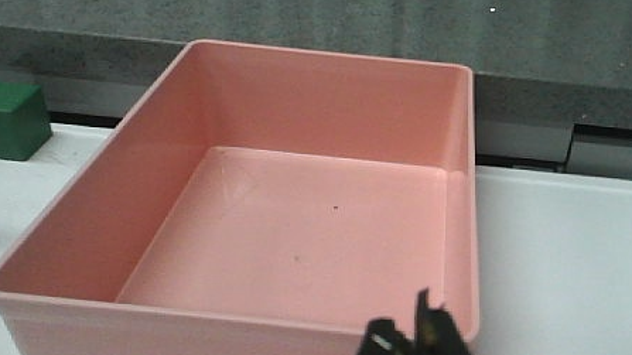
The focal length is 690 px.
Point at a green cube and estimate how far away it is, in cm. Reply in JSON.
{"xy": [4, 120], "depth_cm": 57.7}
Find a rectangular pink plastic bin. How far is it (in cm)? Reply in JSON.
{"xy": [272, 205], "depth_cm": 56.4}
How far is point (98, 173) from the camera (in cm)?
43.1
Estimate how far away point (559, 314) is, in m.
0.49
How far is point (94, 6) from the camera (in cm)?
65.2
